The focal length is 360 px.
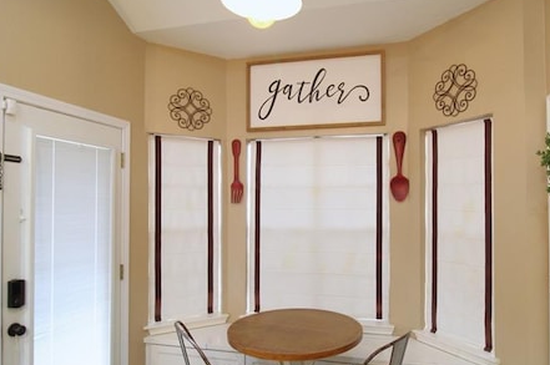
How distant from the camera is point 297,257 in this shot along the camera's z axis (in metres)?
2.93

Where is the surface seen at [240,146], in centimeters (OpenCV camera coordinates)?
(-28, -29, 309)

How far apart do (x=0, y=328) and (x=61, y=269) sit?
1.39 ft

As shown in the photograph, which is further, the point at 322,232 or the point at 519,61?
the point at 322,232

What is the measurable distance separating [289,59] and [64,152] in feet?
5.79

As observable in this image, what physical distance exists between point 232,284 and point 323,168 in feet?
4.06

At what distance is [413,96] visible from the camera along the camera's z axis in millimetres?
2682

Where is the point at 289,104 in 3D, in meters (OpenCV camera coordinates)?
(0.14, -0.63, 2.99)

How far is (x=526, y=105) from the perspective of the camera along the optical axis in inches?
78.0

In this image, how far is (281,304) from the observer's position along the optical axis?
2.92m

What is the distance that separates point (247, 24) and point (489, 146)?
1.85 metres

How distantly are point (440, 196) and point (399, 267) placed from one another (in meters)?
0.61

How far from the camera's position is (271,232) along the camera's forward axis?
9.89ft

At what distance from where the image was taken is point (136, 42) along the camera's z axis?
2.93 m

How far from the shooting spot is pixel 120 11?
2.78 metres

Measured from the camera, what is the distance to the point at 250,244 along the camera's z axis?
3.05m

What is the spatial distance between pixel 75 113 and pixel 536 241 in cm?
284

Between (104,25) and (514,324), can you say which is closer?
(514,324)

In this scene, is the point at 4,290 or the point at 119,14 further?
the point at 119,14

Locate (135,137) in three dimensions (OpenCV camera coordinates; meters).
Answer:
(-1.04, -0.33, 2.86)

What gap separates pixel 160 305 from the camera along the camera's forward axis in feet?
9.48

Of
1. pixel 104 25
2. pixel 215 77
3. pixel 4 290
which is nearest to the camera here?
pixel 4 290

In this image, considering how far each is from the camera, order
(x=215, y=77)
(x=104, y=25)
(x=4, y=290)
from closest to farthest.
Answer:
(x=4, y=290)
(x=104, y=25)
(x=215, y=77)
